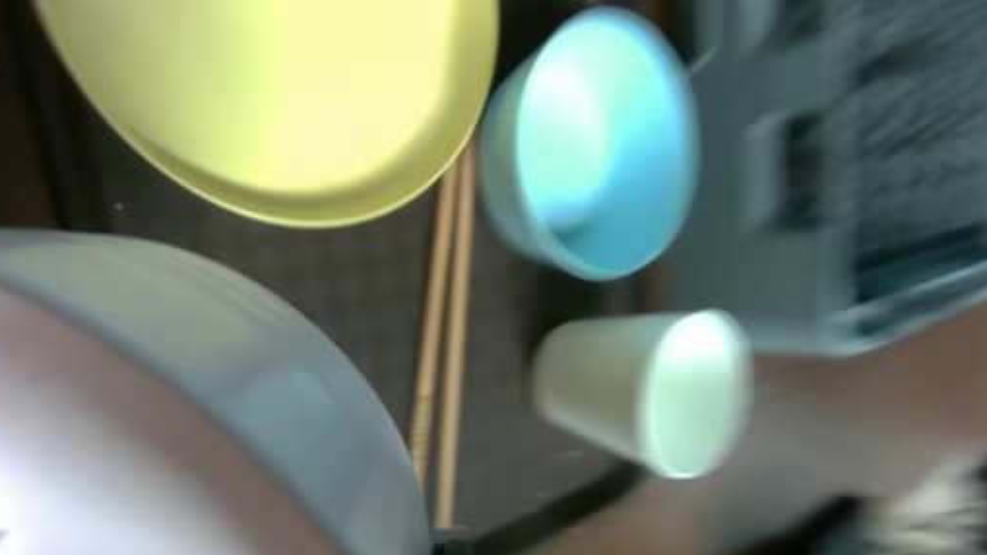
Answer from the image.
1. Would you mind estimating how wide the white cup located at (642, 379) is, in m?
0.068
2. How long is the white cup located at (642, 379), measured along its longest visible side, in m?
0.104
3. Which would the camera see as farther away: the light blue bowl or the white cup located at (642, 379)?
light blue bowl
